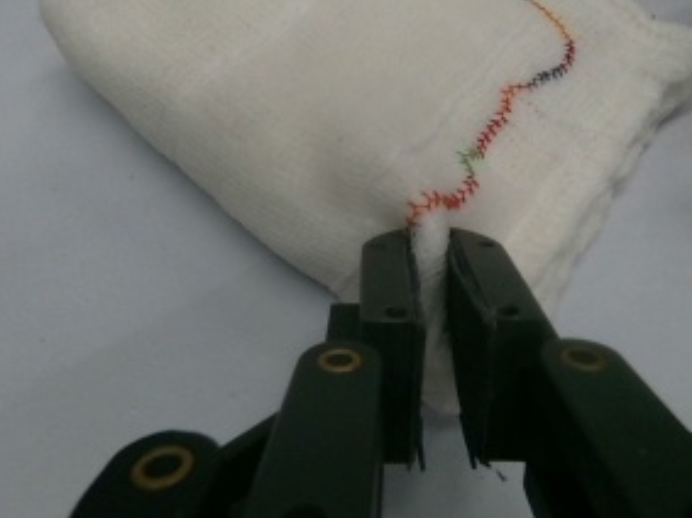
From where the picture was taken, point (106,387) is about 10.7 centimeters away.
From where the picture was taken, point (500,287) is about 7.8 centimeters away.
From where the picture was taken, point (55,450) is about 10.2 centimeters away.
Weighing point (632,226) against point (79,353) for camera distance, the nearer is point (79,353).
